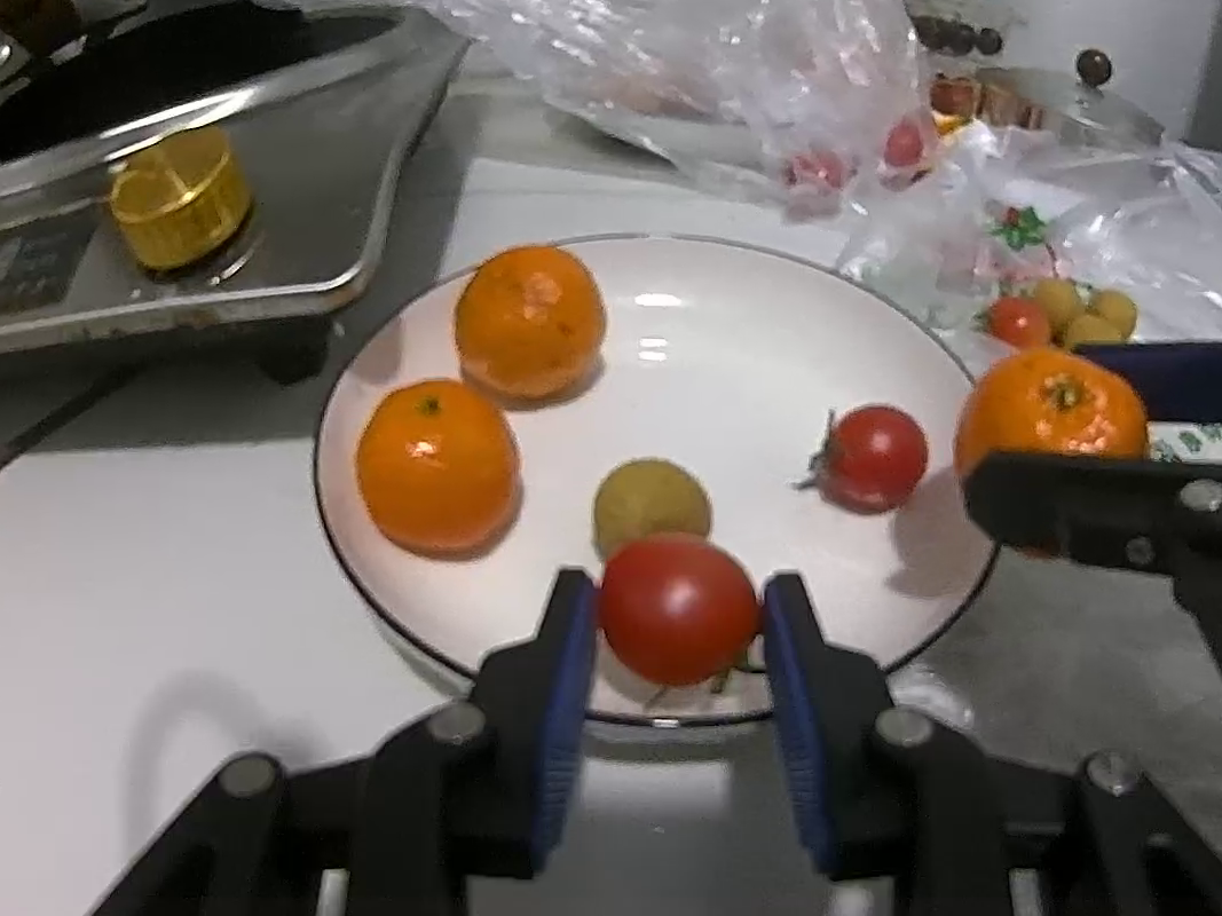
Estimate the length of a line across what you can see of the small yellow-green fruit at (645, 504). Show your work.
Actual size ≈ 2.6 cm
Edges: (592, 517), (705, 490)
Size in pixels = √((705 - 592)² + (517 - 490)²) = 116 px
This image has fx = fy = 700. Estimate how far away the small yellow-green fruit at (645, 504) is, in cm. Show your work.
Distance from the camera = focal length × actual size / size in pixels = 700 × 2.6 / 116 = 15.7 cm
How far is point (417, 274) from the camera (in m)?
0.28
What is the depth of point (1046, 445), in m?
0.12
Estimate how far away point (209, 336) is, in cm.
16.0
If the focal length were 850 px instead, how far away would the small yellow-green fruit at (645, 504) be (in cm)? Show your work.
Distance from the camera = focal length × actual size / size in pixels = 850 × 2.6 / 116 = 19.1 cm
